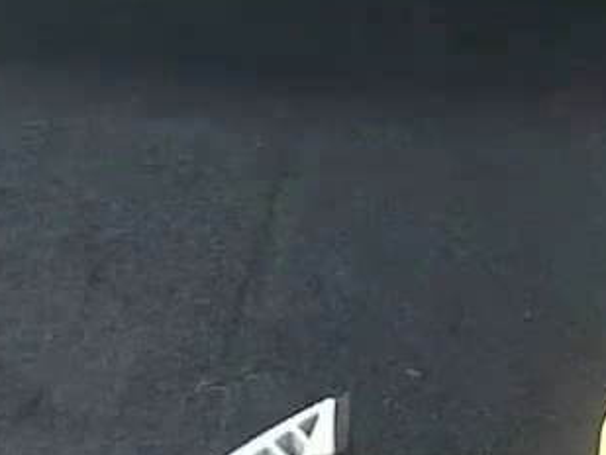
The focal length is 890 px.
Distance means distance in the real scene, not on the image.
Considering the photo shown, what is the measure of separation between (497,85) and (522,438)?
0.562ft

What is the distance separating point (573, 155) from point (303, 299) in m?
0.123

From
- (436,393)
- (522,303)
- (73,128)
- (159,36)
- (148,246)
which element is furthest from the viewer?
(159,36)

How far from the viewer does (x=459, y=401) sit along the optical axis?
0.838ft

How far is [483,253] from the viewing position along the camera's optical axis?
298mm

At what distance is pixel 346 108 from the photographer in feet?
1.176

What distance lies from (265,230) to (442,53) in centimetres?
12.9

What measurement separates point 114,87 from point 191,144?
0.051 meters

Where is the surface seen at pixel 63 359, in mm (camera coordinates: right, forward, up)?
(-71, 274, -40)

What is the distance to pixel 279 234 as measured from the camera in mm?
308

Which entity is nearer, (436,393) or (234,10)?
(436,393)

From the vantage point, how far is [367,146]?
0.341 m

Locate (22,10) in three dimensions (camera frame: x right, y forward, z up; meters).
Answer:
(-0.124, 0.418, 0.096)

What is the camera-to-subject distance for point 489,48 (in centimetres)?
38.7

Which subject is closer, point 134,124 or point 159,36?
point 134,124

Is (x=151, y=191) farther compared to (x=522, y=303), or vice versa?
(x=151, y=191)

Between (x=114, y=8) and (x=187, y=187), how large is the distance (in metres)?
0.130

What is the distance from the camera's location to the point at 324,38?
0.396 meters

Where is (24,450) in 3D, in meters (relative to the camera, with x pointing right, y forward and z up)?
(-0.076, 0.252, -0.061)

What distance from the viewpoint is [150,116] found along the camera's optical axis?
14.15 inches

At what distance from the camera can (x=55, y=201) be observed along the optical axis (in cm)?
32.5

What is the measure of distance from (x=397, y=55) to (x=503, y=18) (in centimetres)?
5.7

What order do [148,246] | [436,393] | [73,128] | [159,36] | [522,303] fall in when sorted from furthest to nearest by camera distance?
[159,36]
[73,128]
[148,246]
[522,303]
[436,393]
